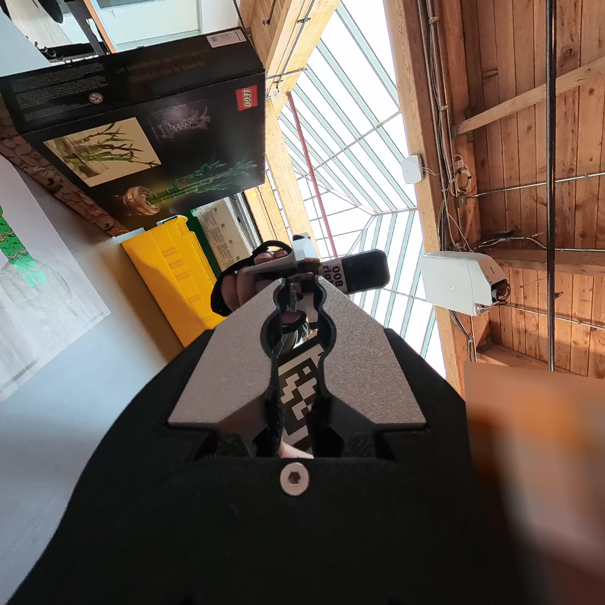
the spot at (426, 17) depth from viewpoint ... 203.0 cm
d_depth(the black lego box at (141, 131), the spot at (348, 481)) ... 21.7 cm
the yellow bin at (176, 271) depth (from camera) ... 45.2 cm
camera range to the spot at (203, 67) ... 25.8 cm
